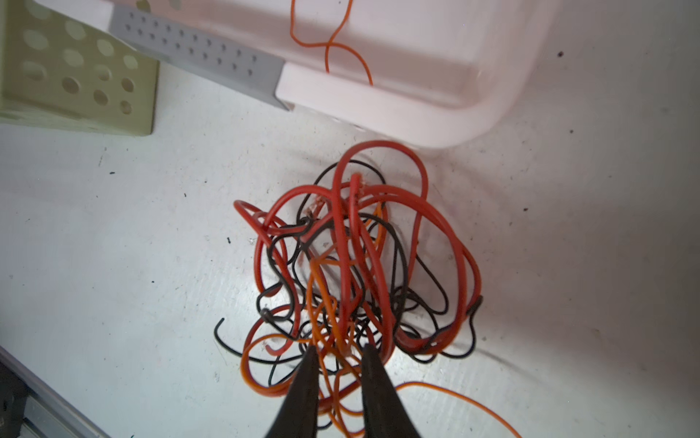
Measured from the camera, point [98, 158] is 215 millimeters away.
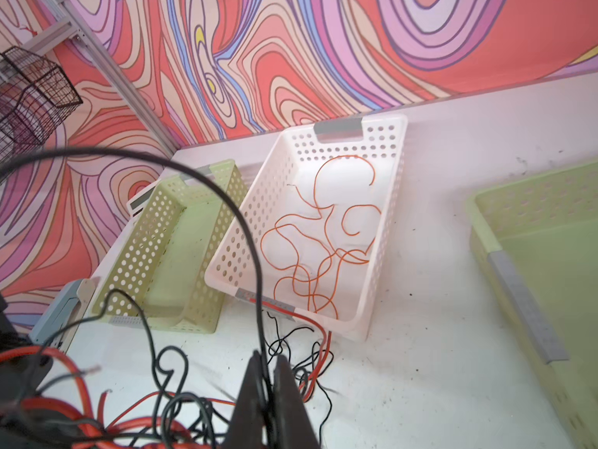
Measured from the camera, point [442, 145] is 441 millimeters away.
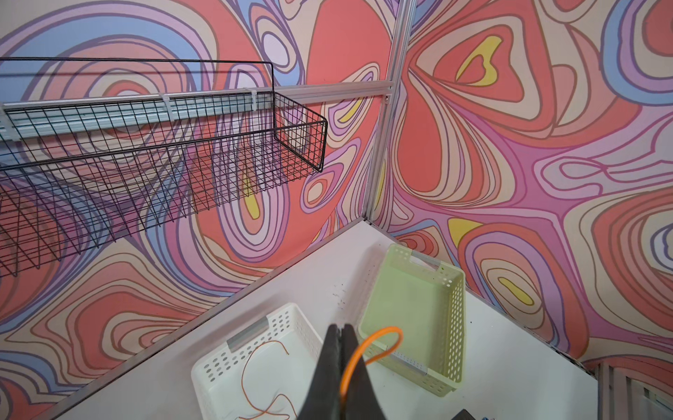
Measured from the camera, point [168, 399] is 438 millimeters away.
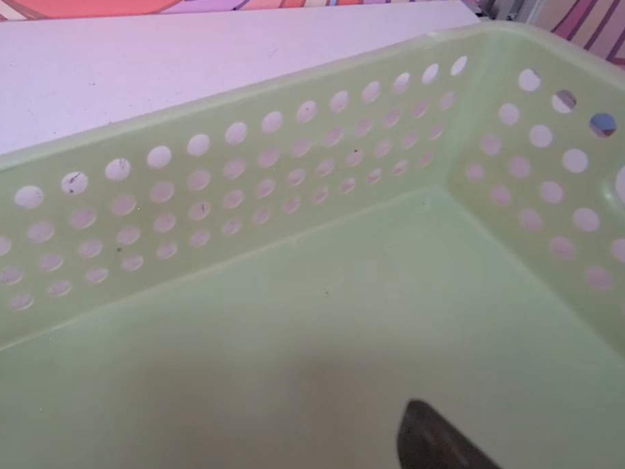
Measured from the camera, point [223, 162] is 170 millimeters away.
